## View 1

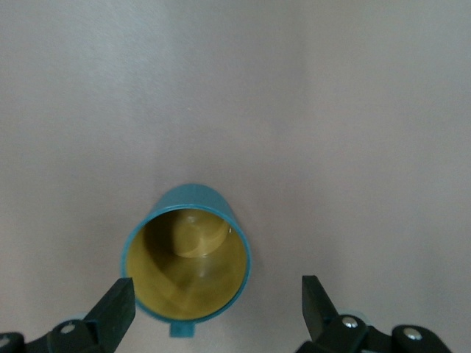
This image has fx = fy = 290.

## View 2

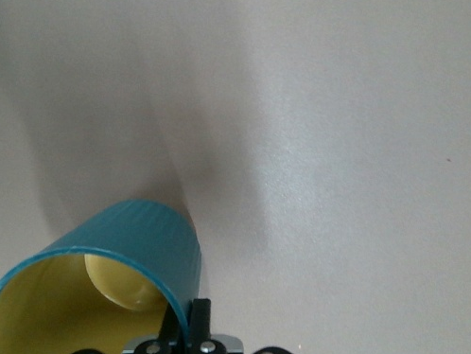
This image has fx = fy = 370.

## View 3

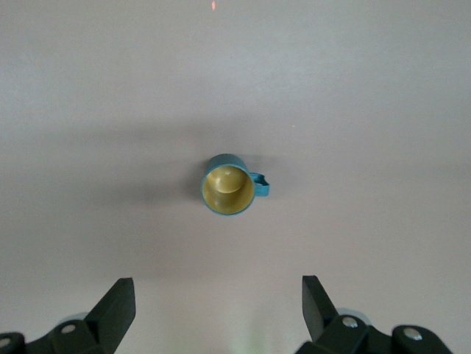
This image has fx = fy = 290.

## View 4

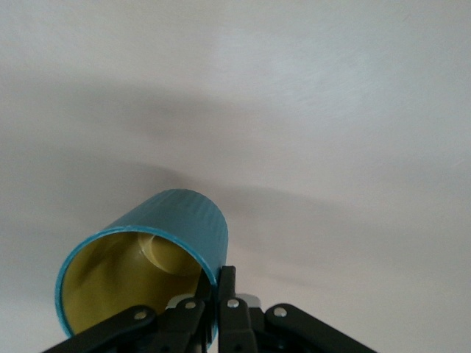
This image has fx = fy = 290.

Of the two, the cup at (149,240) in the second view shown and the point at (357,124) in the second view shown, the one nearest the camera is the cup at (149,240) in the second view shown.
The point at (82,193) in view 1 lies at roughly 25cm from the camera.
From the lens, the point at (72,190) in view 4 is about 31cm away.
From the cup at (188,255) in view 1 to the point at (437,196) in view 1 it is 26cm.
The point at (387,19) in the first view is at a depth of 26cm.
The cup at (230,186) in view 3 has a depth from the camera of 51cm.
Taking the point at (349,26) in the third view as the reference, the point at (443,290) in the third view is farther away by 15cm.
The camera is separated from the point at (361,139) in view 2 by 23cm.
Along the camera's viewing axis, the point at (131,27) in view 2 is 21cm out.
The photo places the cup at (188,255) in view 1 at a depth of 26cm.
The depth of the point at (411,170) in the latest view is 29cm.
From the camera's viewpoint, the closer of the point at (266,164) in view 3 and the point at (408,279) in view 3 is the point at (266,164) in view 3.
